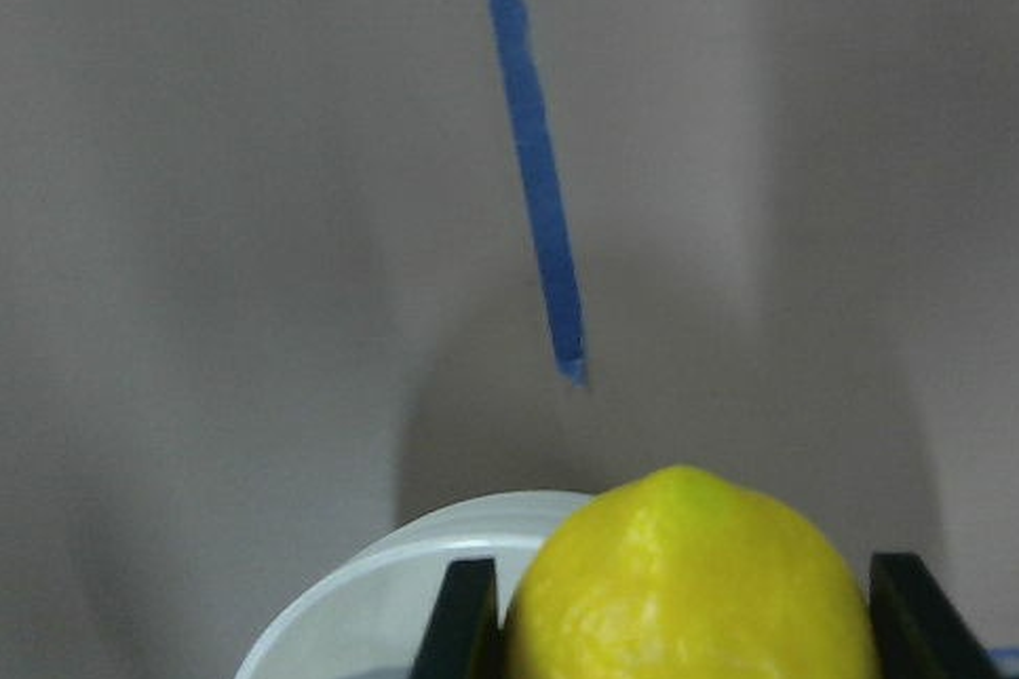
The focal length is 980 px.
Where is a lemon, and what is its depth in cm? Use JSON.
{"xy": [686, 623], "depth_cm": 13.1}
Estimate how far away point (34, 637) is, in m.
0.32
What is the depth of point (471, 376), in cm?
28.1
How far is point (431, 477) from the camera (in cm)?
29.0
